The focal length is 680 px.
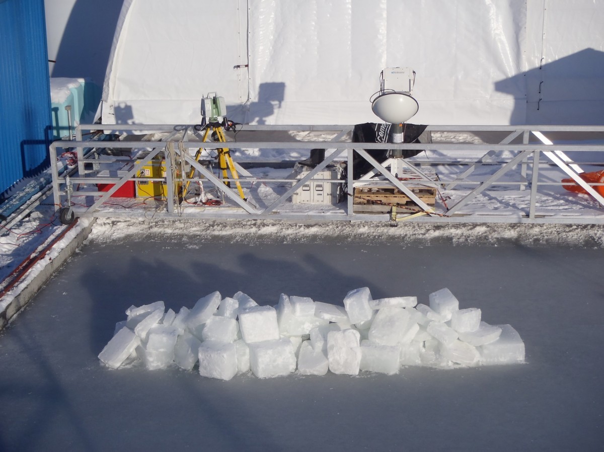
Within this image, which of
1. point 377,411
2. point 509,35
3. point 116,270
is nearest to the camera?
point 377,411

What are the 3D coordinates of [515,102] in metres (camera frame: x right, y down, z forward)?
(3.84, -2.23, 12.29)

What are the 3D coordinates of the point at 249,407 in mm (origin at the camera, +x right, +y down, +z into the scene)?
(-361, 1259, 4723)

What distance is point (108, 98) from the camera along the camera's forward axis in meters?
12.5

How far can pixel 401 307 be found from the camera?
534 centimetres

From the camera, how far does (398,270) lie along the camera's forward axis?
7.00 meters

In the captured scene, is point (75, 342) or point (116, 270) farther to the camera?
point (116, 270)

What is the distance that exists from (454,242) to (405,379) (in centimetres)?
312

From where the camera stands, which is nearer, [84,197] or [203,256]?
[203,256]

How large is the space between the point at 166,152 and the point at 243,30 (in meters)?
5.04

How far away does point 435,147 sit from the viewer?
7602 millimetres

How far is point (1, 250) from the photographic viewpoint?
7582 mm

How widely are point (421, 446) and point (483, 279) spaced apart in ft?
9.33

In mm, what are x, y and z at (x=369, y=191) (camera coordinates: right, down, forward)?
(832, -424, 8438)

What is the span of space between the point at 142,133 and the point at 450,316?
7900 millimetres

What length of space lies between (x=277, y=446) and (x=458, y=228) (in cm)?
455

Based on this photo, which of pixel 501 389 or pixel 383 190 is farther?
pixel 383 190

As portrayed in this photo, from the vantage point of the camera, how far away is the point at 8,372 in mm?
5211

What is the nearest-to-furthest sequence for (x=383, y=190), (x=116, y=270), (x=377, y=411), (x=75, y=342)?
1. (x=377, y=411)
2. (x=75, y=342)
3. (x=116, y=270)
4. (x=383, y=190)

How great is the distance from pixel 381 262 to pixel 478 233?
1527 mm

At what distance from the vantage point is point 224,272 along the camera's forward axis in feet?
23.0

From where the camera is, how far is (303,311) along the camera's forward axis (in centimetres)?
525

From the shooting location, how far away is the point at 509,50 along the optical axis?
1222 centimetres
